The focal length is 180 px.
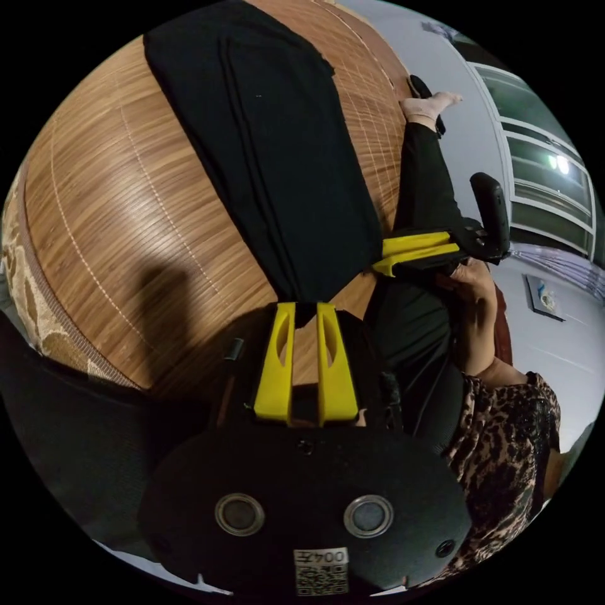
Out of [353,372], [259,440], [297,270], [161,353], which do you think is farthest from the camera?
[297,270]

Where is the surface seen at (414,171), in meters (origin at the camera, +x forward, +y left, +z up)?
(0.299, -0.261, 0.324)

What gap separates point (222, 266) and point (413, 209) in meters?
0.396

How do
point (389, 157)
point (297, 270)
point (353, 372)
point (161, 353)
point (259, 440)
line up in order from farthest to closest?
point (389, 157)
point (297, 270)
point (161, 353)
point (353, 372)
point (259, 440)

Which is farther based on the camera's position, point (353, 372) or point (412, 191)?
point (412, 191)

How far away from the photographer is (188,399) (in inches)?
5.24

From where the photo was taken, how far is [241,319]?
158 millimetres

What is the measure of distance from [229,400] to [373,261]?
25.2 cm

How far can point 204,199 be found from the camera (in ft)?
0.354

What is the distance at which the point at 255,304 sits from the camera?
0.165 meters

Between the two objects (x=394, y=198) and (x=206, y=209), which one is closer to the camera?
(x=206, y=209)

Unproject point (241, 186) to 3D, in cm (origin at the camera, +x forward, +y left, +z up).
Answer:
(11.5, 5.0, 9.5)

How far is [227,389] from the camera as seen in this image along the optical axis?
67mm

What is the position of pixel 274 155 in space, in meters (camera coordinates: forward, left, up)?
(0.119, 0.026, 0.131)

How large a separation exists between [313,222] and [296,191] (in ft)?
0.125

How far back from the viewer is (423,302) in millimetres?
291

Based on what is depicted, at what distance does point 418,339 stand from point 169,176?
407 millimetres

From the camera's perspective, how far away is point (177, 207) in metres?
0.096

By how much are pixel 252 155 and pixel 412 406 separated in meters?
0.356

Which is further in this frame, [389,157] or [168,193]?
[389,157]

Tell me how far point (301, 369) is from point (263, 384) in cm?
17.6

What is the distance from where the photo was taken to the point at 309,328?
231 millimetres

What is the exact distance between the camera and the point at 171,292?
0.110m
